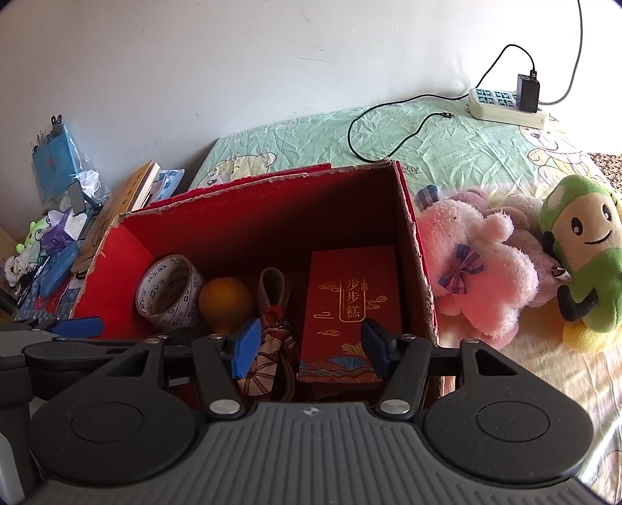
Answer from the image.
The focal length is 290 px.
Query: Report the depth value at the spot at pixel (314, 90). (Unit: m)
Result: 0.529
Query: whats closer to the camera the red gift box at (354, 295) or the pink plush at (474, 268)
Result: pink plush
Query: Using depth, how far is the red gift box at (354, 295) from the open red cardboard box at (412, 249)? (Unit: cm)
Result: 9.4
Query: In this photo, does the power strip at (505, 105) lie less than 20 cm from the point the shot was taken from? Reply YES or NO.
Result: NO
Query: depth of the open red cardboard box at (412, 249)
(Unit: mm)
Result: 156
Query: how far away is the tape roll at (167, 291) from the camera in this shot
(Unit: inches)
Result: 12.8
